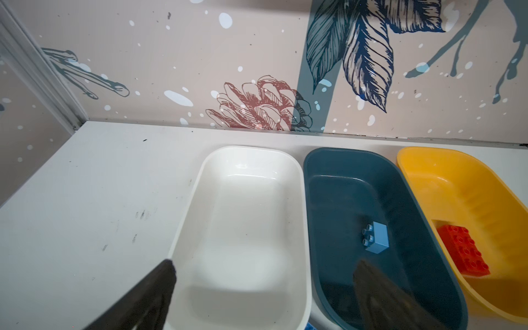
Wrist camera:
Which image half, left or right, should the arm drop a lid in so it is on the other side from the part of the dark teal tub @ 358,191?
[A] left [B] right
[A] left
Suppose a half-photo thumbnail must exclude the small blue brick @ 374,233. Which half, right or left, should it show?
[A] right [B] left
[B] left
